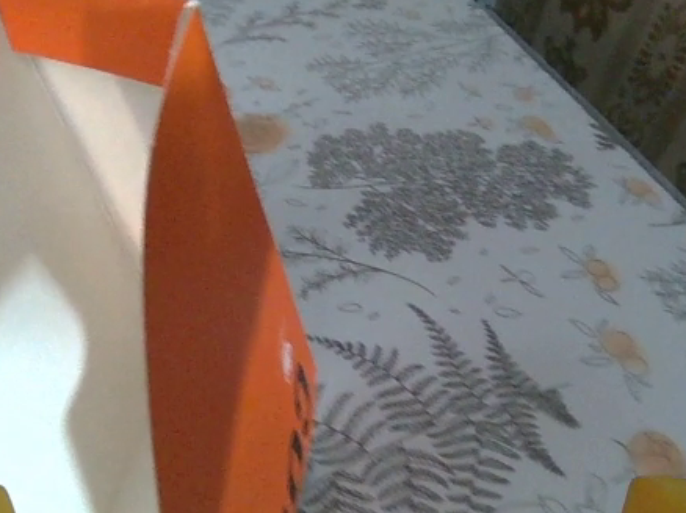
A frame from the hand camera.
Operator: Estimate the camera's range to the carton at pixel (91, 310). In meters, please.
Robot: 0.150 m
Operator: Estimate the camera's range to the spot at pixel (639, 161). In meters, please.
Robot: 0.307 m
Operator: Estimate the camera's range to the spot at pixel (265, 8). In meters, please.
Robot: 0.376 m
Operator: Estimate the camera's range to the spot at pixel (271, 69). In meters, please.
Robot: 0.333 m
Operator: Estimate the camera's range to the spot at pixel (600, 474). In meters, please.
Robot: 0.195 m
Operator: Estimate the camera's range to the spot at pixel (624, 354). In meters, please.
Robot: 0.227 m
